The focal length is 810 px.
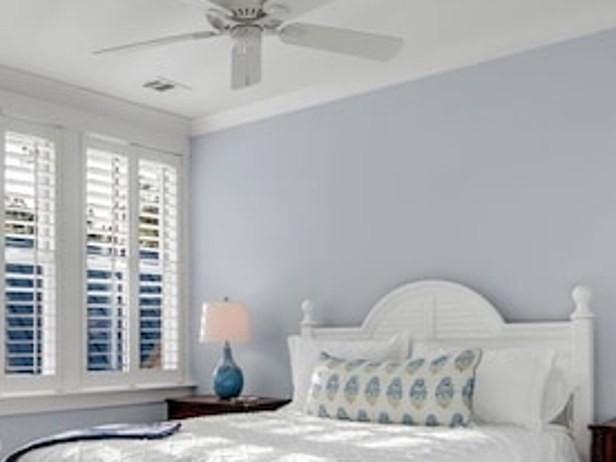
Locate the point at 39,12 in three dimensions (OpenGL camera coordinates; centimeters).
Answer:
(-130, 105, -390)

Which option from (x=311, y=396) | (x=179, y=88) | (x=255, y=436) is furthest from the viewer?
(x=179, y=88)

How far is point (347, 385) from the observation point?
13.1ft

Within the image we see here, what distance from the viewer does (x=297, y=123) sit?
540 cm

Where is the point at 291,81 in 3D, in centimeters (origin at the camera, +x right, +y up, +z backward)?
(-12, 91, -516)

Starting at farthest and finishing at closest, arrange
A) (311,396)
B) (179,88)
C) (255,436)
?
(179,88), (311,396), (255,436)

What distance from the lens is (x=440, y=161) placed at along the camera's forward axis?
4762 mm

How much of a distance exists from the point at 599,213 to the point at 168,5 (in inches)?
90.9

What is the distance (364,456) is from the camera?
2847mm

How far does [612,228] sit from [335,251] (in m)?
1.60

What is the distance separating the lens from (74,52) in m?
4.44

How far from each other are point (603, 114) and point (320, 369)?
1.85 meters

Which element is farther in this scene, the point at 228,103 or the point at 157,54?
the point at 228,103

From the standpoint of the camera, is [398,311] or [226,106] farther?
[226,106]

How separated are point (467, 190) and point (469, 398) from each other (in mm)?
1322

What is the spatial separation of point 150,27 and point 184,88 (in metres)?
1.05

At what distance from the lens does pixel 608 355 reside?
4121 mm

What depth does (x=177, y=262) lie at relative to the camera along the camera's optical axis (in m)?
5.75

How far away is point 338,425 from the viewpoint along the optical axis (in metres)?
3.76

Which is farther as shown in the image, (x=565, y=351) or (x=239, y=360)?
(x=239, y=360)

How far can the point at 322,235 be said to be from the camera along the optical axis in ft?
17.1

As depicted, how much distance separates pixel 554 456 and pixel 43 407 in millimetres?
2820

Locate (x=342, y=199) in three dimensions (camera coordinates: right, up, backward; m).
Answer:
(0.20, 0.18, -5.14)
